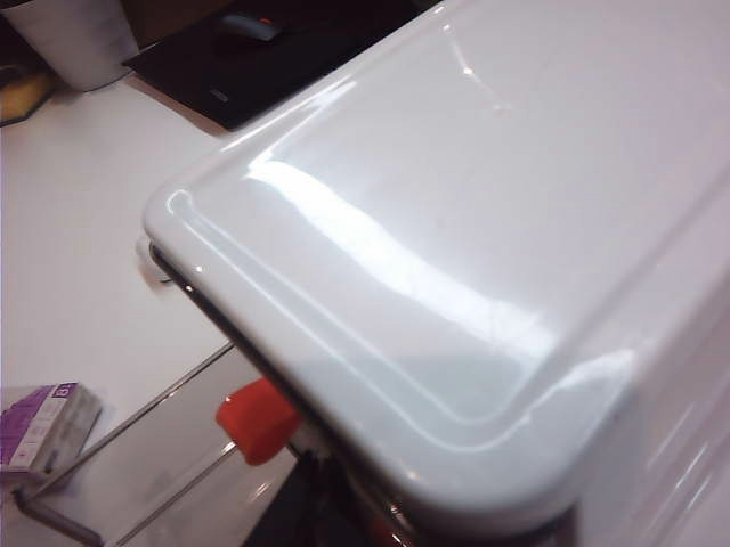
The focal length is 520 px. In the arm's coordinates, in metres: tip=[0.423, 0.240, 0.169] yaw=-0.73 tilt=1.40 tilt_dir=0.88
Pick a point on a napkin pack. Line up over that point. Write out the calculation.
Napkin pack: at (45, 424)
Where the gripper would land: (323, 473)
Gap right in the image ≈ -0.203 m
Gap up in the image ≈ 0.107 m
Image right, in the arm's axes = (cos(yaw), sin(yaw)) = (cos(-0.73), sin(-0.73)) = (0.745, -0.667)
Image up, in the arm's axes = (-sin(yaw), cos(yaw)) = (0.667, 0.745)
Move = gap right × image right + gap up × image up = -0.203 × (0.745, -0.667) + 0.107 × (0.667, 0.745) = (-0.080, 0.215) m
Goal = tip + move = (0.423, 0.240) + (-0.080, 0.215) = (0.343, 0.455) m
Length of the move = √((-0.080)² + 0.215²) = 0.229 m
Lined up before moving (within 0.02 m)? 0.229 ≥ 0.02, so no
